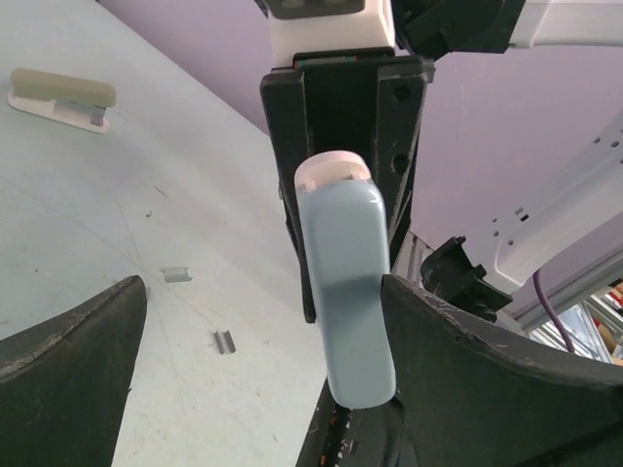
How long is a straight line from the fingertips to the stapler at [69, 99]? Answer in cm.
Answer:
41.8
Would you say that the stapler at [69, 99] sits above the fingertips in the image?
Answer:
yes
